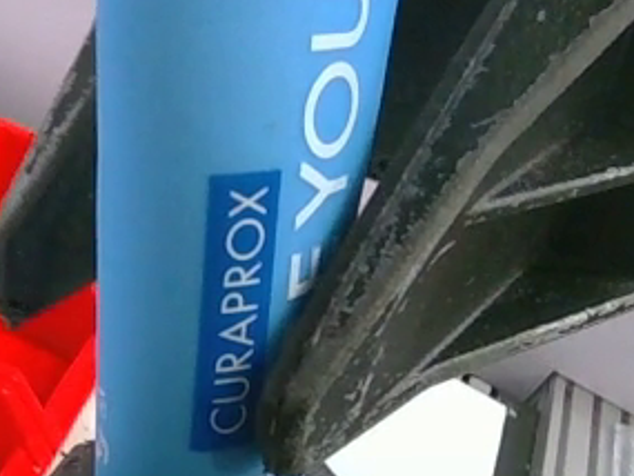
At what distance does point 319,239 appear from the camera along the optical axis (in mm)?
94

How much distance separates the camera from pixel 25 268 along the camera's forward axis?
0.111m

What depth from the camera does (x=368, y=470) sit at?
2.209 feet

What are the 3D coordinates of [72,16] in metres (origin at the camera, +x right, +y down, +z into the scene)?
(-0.229, -0.206, 0.816)

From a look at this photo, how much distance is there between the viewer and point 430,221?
9.7 centimetres

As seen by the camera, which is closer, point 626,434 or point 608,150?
point 608,150

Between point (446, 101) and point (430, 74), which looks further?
point (430, 74)

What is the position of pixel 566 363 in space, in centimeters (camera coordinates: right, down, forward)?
(23.4, 12.1, 85.1)

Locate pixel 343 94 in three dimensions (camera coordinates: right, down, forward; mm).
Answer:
(2, -14, 89)

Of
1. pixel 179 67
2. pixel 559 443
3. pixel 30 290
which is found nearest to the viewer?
pixel 179 67

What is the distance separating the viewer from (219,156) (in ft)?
0.280

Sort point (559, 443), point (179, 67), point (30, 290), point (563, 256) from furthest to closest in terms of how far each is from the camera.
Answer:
point (559, 443)
point (563, 256)
point (30, 290)
point (179, 67)

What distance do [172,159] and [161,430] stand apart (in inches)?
1.27

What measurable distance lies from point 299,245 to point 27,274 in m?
0.041

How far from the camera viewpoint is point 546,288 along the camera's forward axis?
138 millimetres

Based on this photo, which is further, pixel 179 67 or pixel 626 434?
pixel 626 434

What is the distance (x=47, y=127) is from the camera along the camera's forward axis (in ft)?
0.373

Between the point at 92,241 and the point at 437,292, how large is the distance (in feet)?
0.157

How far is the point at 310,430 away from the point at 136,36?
0.144 ft

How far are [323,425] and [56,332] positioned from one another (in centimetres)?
56.0

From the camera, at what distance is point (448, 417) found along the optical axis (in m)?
0.758

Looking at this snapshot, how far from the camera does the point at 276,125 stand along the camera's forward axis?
0.085 m

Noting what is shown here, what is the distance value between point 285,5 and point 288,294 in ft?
0.098
